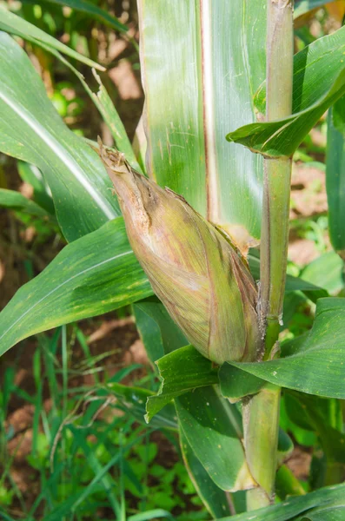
- As seen in the photo, which lies farther from the camera: the green leaf at (215, 437) or the corn husk? Use a full sentence.
- Comparing how far the green leaf at (215, 437) and the corn husk are from the camera, the farther is the green leaf.
- I'm wondering how far the corn husk at (189, 265) is from the green leaf at (215, 437). (in cm) Use a full sentence.
- The actual distance between the green leaf at (215, 437) and the corn husk at (189, 265) is close to 26.1 centimeters.
- Which of these is closer to the viewer: the spot at (322, 306) or the spot at (173, 335)? Use a full sentence.
- Between the spot at (322, 306) and the spot at (173, 335), the one that comes first in depth is the spot at (322, 306).
- By how much does the camera's distance to the spot at (249, 218) exceed its distance to the spot at (157, 197)? (in cm) Use a full sentence.
- Along the optical axis, the spot at (249, 218) is offset behind the spot at (157, 197) by 12.0 centimeters.
